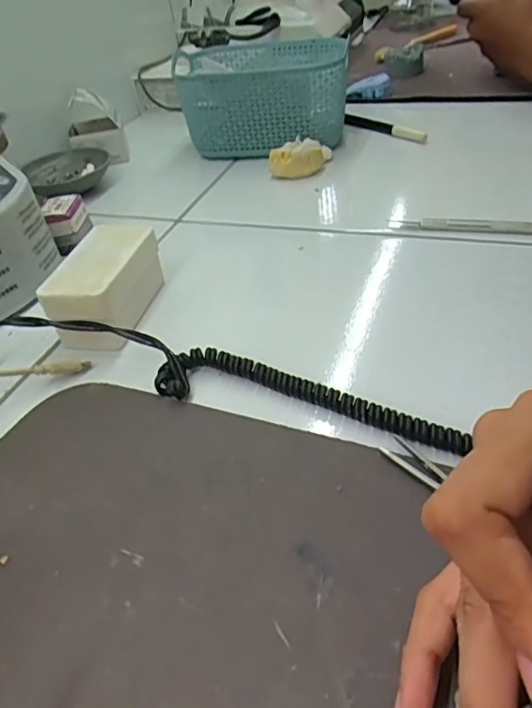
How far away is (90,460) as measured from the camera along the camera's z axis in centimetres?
27.0

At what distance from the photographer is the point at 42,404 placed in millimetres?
302

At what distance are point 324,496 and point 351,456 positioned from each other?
2.4 cm

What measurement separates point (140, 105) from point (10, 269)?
0.402 meters

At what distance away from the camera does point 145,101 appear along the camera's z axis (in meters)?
0.667

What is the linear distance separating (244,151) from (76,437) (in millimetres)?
359

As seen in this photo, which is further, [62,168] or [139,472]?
[62,168]

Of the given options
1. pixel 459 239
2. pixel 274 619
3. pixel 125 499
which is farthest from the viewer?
pixel 459 239

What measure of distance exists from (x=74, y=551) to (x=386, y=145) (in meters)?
0.480

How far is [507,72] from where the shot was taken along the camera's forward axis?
0.588 m

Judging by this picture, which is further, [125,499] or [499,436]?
[125,499]

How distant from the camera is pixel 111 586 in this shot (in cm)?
22.0

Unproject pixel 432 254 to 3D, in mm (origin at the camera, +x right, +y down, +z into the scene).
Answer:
(115, -69, 381)

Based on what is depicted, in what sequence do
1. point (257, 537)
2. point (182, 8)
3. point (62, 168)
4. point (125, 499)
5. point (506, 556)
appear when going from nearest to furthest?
point (506, 556)
point (257, 537)
point (125, 499)
point (62, 168)
point (182, 8)

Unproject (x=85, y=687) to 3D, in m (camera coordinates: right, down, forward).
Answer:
(-0.061, 0.112, 0.195)

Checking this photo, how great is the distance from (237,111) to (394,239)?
0.711 ft

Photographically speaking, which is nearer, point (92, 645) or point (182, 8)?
point (92, 645)

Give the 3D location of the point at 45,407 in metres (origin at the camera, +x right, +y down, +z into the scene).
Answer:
(-0.118, 0.028, 0.301)

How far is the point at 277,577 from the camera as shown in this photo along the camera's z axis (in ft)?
0.706

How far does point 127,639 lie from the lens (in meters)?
0.205

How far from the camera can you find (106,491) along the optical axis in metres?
0.256

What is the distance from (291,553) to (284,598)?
0.017 metres

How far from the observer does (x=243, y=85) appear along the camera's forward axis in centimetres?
49.0
